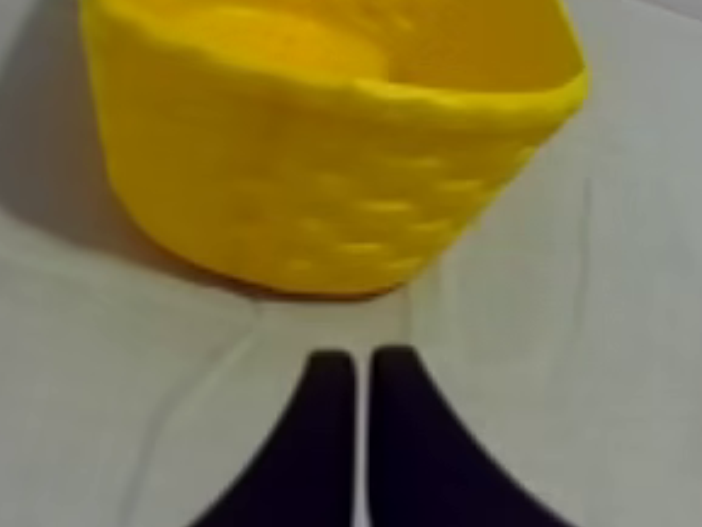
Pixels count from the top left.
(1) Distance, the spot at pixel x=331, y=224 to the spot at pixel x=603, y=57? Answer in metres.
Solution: 0.362 m
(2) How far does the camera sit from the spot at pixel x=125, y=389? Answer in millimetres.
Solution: 339 mm
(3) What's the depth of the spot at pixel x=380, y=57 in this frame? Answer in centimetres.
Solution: 53.6 cm
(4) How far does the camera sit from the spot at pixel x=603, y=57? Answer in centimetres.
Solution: 63.6 cm
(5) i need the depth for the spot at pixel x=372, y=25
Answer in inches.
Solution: 21.0 in
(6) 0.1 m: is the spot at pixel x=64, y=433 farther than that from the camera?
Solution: Yes
